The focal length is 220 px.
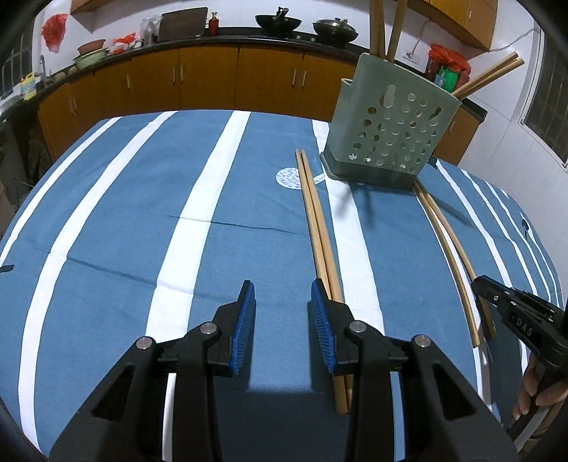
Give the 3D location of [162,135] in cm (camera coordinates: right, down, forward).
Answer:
(-16.7, -13.1, 24.8)

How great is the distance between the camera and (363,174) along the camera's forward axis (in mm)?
234

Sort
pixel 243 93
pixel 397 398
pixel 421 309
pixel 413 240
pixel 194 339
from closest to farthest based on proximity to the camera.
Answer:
pixel 194 339
pixel 397 398
pixel 421 309
pixel 413 240
pixel 243 93

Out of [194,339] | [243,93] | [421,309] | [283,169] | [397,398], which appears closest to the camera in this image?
[194,339]

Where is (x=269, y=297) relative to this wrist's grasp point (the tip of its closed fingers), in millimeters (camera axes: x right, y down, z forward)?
(-8, 8, 7)

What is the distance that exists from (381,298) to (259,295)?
90 millimetres

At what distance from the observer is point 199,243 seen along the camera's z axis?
0.155 meters

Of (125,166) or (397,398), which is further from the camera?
(125,166)

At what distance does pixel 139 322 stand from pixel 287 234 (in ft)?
0.417

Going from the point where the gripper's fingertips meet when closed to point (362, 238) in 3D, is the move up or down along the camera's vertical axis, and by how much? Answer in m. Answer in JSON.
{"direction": "up", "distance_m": 0.028}

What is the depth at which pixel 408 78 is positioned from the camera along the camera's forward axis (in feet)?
0.451

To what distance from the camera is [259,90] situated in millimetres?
1125

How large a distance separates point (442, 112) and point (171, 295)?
300 millimetres

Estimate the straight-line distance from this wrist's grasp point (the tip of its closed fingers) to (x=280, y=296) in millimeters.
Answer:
12

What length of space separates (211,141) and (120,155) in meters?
0.124

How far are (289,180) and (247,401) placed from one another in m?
0.194

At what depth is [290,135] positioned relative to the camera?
288 mm

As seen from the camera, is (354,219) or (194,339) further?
(354,219)

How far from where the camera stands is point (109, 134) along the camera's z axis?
24.7 cm

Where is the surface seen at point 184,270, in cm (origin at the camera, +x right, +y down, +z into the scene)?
(-6.8, 2.7, 13.8)

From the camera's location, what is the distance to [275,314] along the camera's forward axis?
0.130 metres

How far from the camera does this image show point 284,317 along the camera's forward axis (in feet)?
0.426

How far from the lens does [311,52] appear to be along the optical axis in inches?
36.65

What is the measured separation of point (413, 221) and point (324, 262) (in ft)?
0.430

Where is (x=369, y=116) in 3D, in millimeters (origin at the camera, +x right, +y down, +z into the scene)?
(82, -108, 176)

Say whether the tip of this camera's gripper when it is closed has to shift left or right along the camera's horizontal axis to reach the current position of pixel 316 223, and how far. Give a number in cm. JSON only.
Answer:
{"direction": "right", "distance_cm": 2.8}

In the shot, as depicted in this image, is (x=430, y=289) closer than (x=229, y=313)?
No
